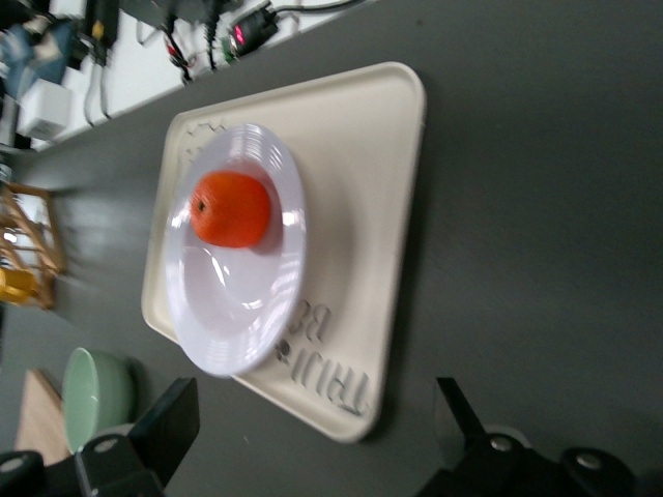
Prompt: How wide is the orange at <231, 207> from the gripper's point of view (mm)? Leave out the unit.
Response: 68

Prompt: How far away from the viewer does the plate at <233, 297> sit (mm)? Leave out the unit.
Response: 396

